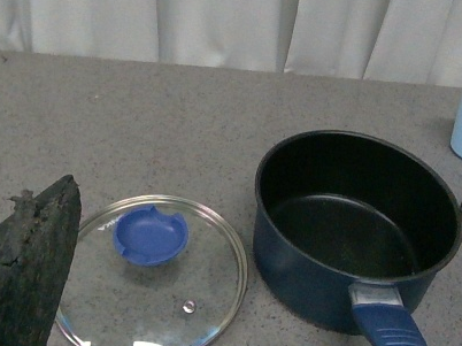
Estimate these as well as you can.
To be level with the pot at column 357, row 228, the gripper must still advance 25 cm.
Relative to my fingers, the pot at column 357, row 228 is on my right.
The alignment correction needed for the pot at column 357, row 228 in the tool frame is 12 cm to the right and 26 cm down.
